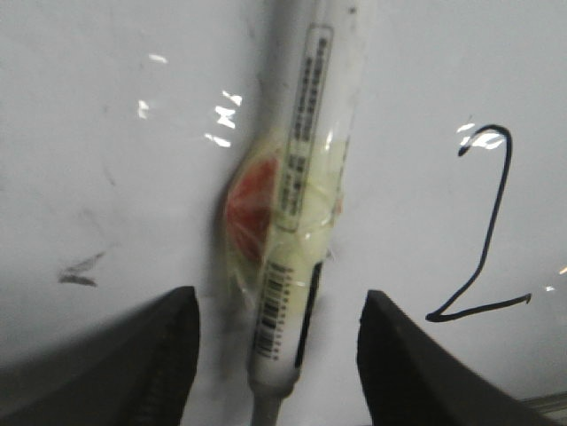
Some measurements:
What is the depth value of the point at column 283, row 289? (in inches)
About 4.1 inches.
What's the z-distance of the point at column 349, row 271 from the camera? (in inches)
It's 5.5 inches away.
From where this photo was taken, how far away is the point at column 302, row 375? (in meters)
I'd estimate 0.149 meters.
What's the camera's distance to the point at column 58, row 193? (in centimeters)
That's 10.3 centimeters.
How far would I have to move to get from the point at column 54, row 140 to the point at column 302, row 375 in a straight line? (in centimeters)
My estimate is 10.6 centimeters.
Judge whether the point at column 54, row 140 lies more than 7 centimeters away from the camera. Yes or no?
yes
